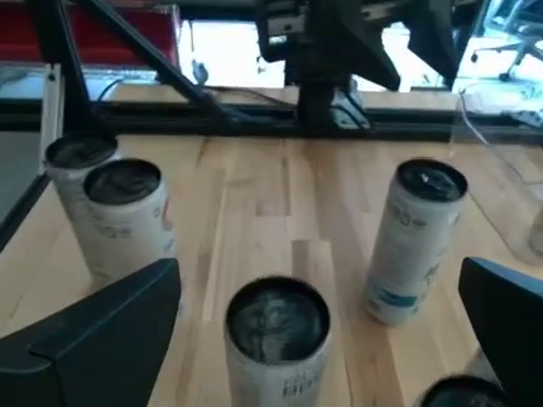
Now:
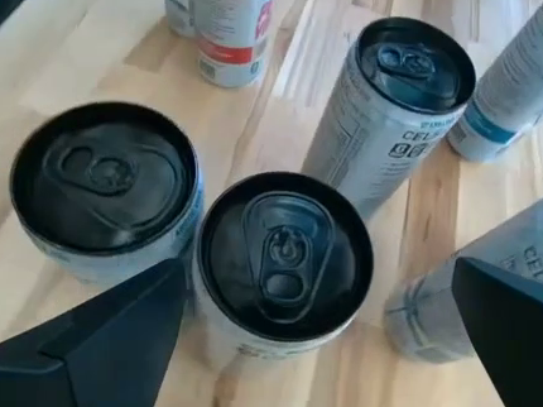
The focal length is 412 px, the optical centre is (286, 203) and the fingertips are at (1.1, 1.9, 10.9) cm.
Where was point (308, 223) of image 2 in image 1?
out of view
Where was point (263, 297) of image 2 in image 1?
out of view
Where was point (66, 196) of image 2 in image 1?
out of view
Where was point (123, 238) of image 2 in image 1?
out of view
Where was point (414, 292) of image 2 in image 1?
out of view
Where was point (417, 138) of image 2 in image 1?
[297, 380]
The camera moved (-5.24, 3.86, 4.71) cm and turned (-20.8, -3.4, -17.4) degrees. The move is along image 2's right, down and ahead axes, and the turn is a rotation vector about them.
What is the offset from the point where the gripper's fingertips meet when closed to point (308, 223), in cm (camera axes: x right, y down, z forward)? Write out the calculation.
Same point in image 1: out of view, so can't triangulate
Depth by eye ≈ 13.4 cm
Right of the camera = (x - centre x) * depth / focal length = (308 - 286) * 13.4 / 412 = 0.7 cm
Down from the camera = (y - centre y) * depth / focal length = (223 - 203) * 13.4 / 412 = 0.7 cm
Offset = (right, down, depth) - fingertips = (0.7, 0.7, 13.4) - (1.1, 1.9, 10.9) = (-0.4, -1.2, 2.5) cm
Between the fingers? no
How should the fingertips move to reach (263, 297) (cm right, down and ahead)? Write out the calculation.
Same point in image 1: out of view, so can't triangulate
Depth by eye ≈ 11.9 cm
Right of the camera = (x - centre x) * depth / focal length = (263 - 286) * 11.9 / 412 = -0.7 cm
Down from the camera = (y - centre y) * depth / focal length = (297 - 203) * 11.9 / 412 = 2.7 cm
Offset = (right, down, depth) - fingertips = (-0.7, 2.7, 11.9) - (1.1, 1.9, 10.9) = (-1.8, 0.8, 1.0) cm
Between the fingers? maybe
